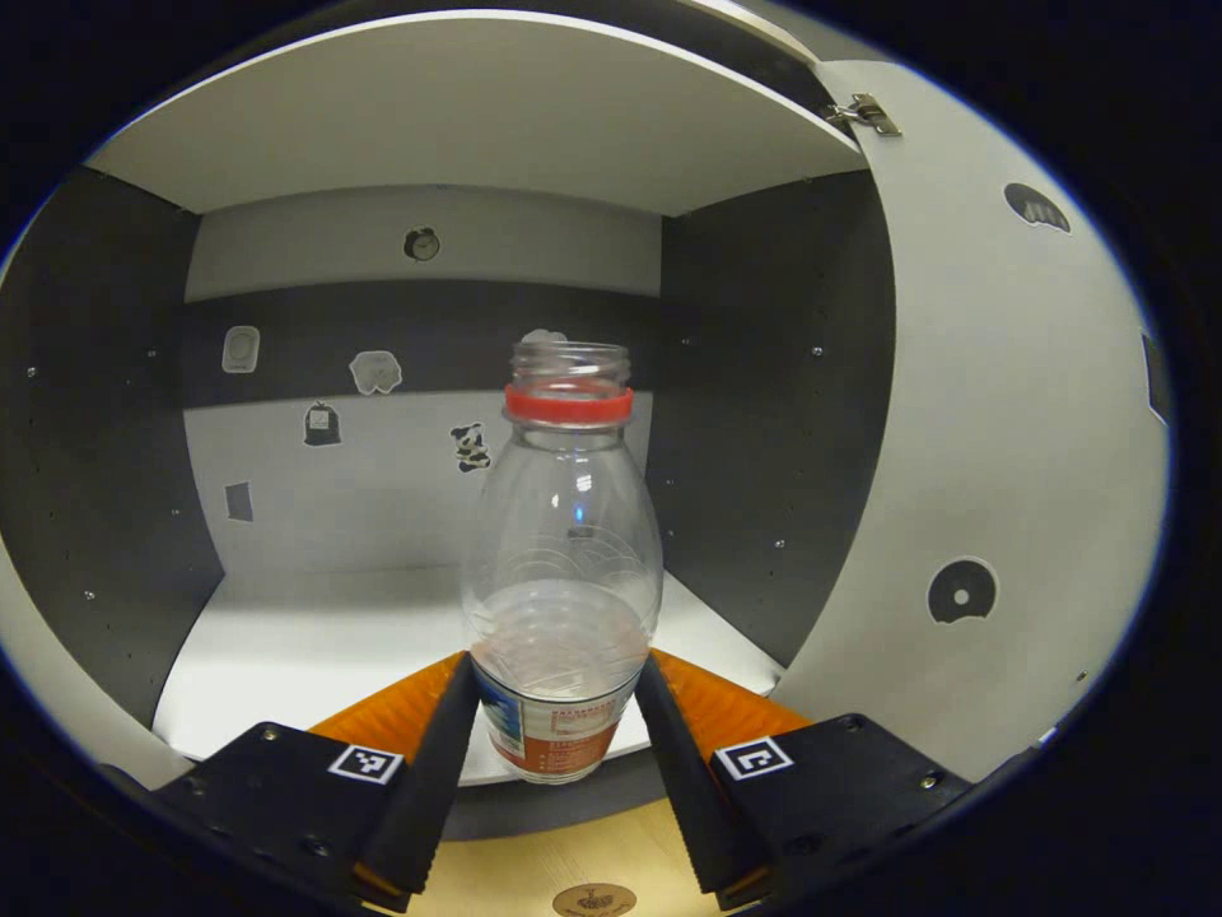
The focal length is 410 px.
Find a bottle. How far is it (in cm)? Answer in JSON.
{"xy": [561, 564], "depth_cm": 10.2}
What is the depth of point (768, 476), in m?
0.28
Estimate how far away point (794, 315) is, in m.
0.24
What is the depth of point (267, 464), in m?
0.32
